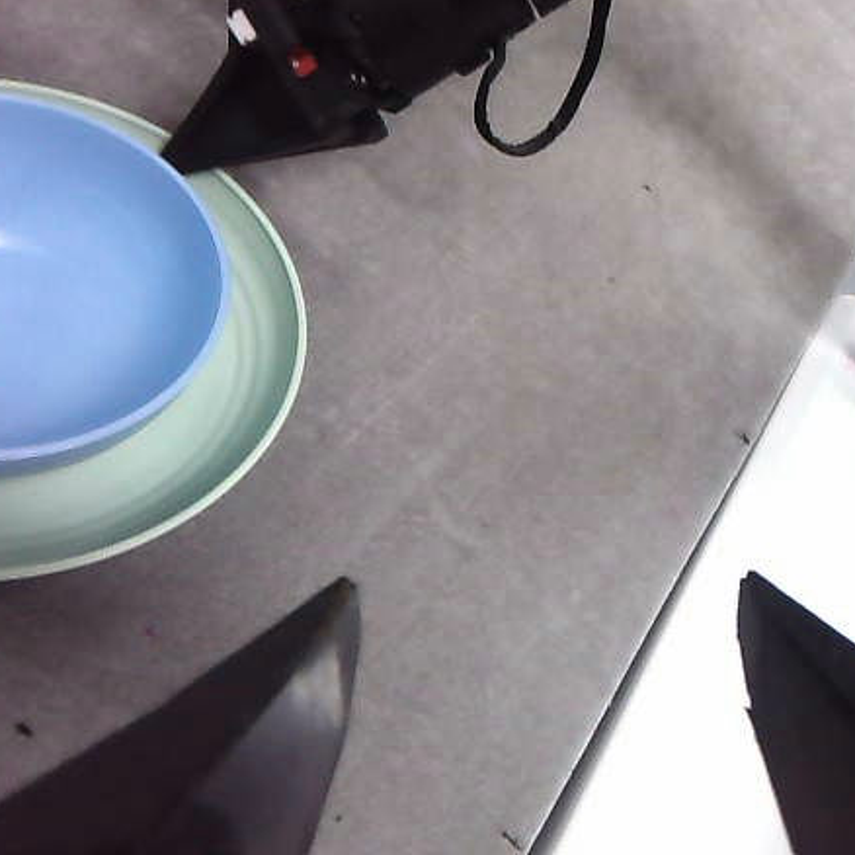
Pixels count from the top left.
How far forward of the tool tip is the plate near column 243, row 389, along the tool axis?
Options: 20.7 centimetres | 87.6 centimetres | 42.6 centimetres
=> 20.7 centimetres
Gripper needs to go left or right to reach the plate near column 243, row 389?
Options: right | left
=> left
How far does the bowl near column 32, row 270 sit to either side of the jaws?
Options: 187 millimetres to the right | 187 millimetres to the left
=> 187 millimetres to the left
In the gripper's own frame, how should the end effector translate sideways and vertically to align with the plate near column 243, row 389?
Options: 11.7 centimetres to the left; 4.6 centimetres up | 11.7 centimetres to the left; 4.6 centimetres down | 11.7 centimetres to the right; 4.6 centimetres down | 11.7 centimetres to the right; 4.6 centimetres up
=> 11.7 centimetres to the left; 4.6 centimetres down
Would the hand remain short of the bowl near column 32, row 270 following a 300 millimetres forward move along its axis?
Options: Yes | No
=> No
